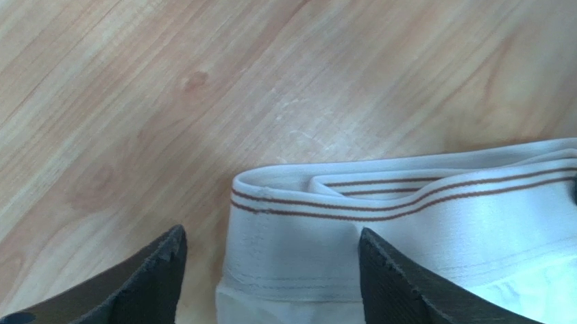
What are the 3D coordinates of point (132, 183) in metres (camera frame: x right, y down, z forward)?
(-0.053, 0.008, 0.149)

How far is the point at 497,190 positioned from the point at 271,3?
0.103 metres

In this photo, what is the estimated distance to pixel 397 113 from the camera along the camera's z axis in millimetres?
163

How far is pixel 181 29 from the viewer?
5.98 inches

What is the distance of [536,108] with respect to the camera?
0.172 metres

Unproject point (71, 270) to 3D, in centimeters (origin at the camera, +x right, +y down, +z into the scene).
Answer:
(-7.4, 3.7, 14.6)

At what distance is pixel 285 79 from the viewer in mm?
157

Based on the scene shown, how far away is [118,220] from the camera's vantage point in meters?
0.148

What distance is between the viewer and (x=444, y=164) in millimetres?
165

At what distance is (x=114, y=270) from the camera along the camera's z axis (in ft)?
0.340

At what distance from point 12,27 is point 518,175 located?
17.9cm

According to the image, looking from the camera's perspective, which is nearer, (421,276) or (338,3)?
(421,276)

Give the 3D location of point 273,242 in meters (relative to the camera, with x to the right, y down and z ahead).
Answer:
(-0.005, 0.027, 0.148)

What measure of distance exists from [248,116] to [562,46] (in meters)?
0.122

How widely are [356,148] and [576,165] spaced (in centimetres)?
7.9

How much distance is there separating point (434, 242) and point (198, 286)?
83mm

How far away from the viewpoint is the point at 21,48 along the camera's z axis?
0.473 feet

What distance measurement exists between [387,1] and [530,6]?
0.056 m

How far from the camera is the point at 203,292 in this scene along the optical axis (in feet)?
0.501

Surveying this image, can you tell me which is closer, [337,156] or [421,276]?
[421,276]

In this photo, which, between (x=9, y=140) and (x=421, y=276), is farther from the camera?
(x=9, y=140)
